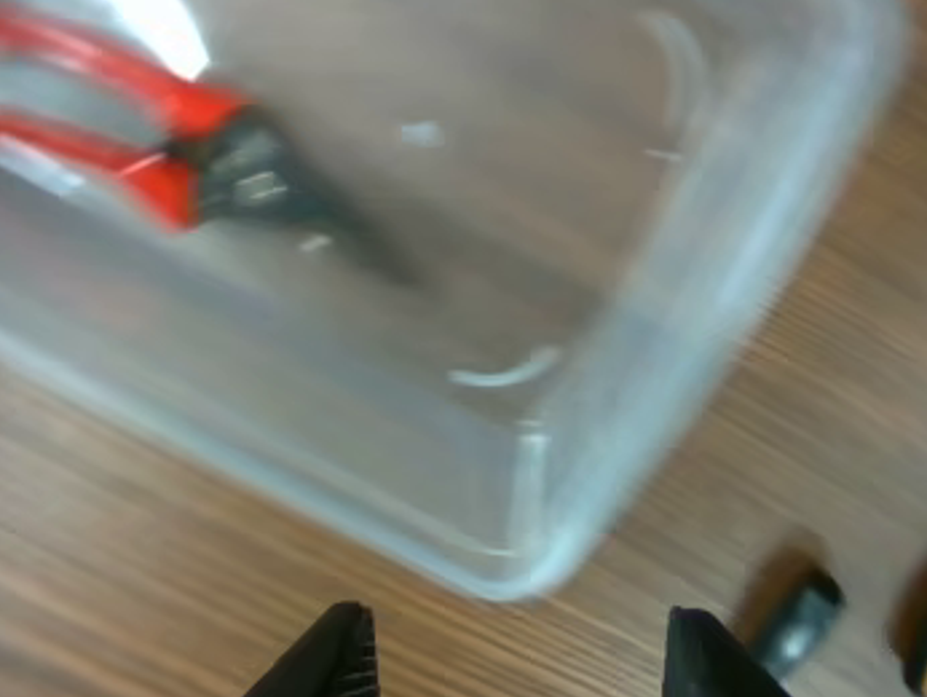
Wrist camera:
Q: Move the end effector until it points at the container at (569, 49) — how far in each direction, sideways and vertical? A rough figure will do. Reply in plain English.
A: Correction is 1 centimeter to the right and 3 centimeters up.
Q: How far left/right must the TCP travel to sit in line with the red-handled pliers? A rough figure will do. Reply in plain English.
A: 11 centimeters to the left to line up with the red-handled pliers.
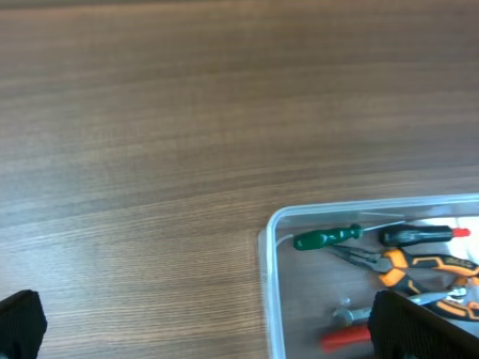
Q: How far left/right must the TCP travel to sit in line with the screwdriver at (404, 235)? A rough figure will do. Reply in plain English.
A: 20 centimeters to the right to line up with the screwdriver at (404, 235).
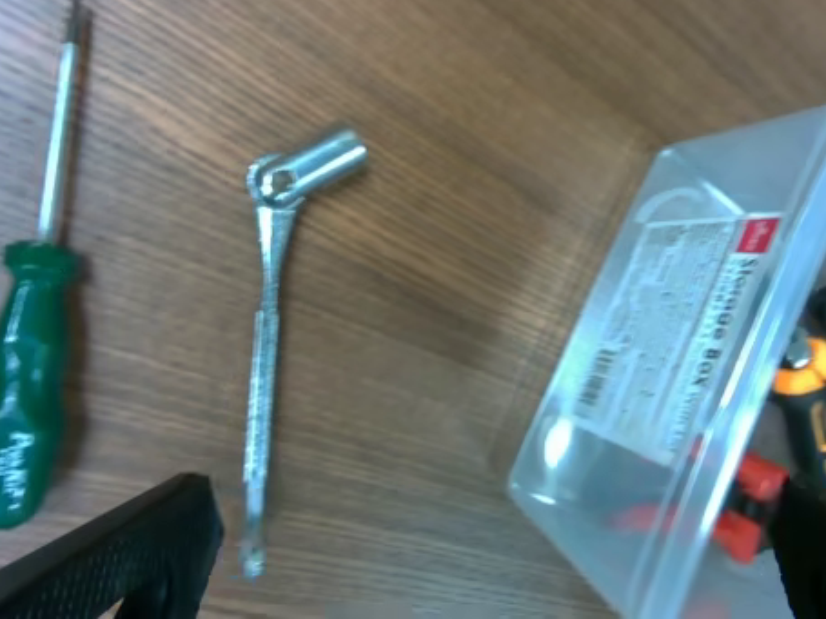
Q: How far left/right must the TCP travel to sit in line with the metal wrench? A rough figure will do. Reply in plain English.
A: 6 centimeters to the left to line up with the metal wrench.
